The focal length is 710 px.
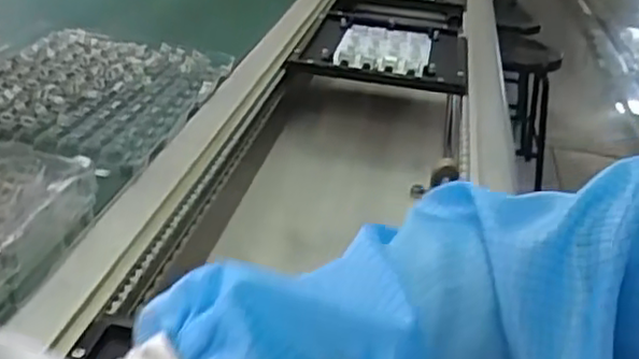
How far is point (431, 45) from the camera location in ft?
3.360

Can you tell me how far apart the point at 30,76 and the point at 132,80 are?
0.098 meters

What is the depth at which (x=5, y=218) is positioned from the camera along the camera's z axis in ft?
1.537

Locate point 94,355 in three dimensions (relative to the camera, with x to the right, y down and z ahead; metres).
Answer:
(-0.134, 0.105, 0.440)

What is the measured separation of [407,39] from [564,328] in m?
0.813

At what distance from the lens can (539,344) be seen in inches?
11.83

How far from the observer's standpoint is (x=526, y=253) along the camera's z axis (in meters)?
0.307

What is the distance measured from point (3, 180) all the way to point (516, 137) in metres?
2.284

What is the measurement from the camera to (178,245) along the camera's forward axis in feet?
2.007

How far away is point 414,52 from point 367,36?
8.6 cm

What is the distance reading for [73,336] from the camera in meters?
0.446

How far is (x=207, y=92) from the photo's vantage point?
2.553ft

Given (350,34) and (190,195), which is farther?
(350,34)

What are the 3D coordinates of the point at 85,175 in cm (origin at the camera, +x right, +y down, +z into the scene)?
(-17.0, -0.3, 53.0)

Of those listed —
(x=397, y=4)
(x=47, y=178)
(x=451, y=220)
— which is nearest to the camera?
(x=451, y=220)

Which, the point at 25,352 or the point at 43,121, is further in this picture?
the point at 43,121

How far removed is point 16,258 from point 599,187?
35.0 cm

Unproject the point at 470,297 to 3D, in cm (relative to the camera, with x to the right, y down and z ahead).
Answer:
(6.8, 5.2, 31.4)

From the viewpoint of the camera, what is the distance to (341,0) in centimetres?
121.7

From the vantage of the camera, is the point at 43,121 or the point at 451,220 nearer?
the point at 451,220

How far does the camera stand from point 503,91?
2464 mm

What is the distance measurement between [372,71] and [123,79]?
1.064 feet

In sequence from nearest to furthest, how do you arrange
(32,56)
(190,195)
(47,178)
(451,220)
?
(451,220), (47,178), (190,195), (32,56)
